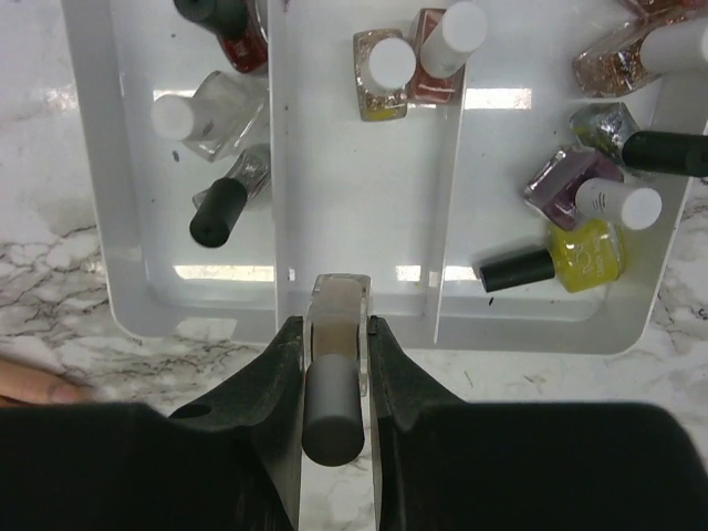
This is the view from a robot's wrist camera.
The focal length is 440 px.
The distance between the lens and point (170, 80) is 8.1in.
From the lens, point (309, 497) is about 12.0in away.
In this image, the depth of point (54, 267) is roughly 9.6in.
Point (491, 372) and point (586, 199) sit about 5.1in from each other.
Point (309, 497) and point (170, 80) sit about 10.9in from each other.
